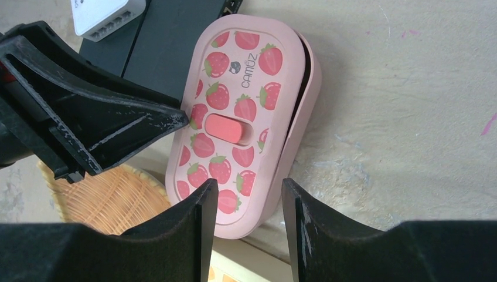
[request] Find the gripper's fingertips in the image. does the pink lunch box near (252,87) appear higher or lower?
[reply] higher
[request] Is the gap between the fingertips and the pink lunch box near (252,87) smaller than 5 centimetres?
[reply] no
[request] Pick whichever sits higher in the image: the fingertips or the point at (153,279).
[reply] the fingertips
